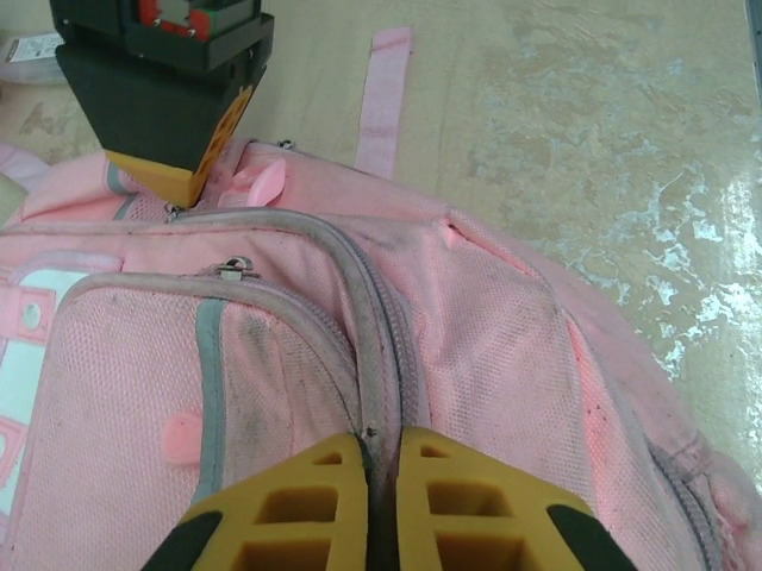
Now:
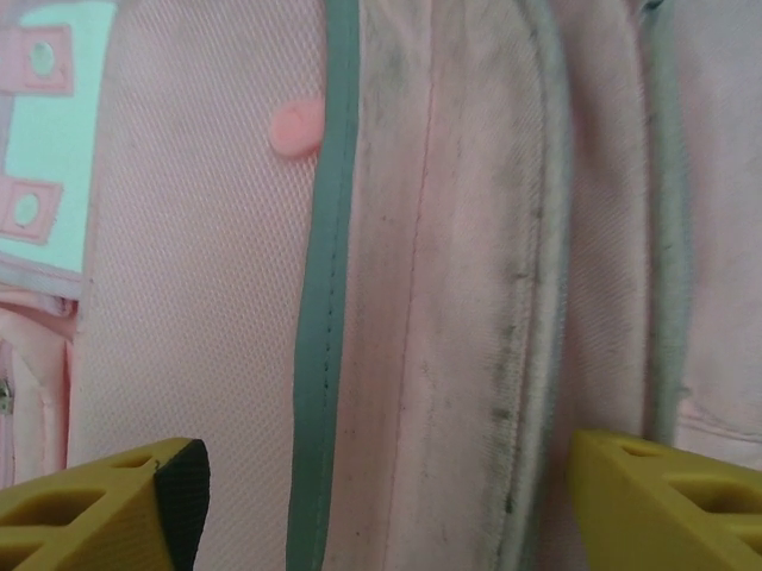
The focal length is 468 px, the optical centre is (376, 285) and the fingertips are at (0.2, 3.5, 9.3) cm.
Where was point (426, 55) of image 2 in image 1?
[286, 411]
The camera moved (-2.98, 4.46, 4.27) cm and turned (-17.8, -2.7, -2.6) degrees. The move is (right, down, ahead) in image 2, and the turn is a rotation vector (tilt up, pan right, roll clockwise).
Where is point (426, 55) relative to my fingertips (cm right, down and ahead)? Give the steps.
In image 1: (286, 411)
Lens distortion: small
Corrected for the turn = (286, 411) rotated by (17.8, 2.7, 2.6) degrees = (309, 259)
Parallax in y = 259 - 55 = 204 px
Pixels from centre = 259 - 285 = -26 px
Depth = (focal length * move down - pixels from centre * move ahead) / parallax = (468 * 4.46 - (-26) * 4.27) / 204 = (2087.28 - (-111.02)) / 204 = 2198.3 / 204 = 10.8 cm
Right of the camera = (x - centre x) * depth / focal length = (426 - 376) * 10.8 / 468 = 1.2 cm
Down from the camera = (y - centre y) * depth / focal length = (55 - 285) * 10.8 / 468 = -5.3 cm
From the fingertips = (right, down, depth) - fingertips = (1.2, -5.3, 10.8) - (0.2, 3.5, 9.3) = (1.0, -8.8, 1.5) cm
Between the fingers? no
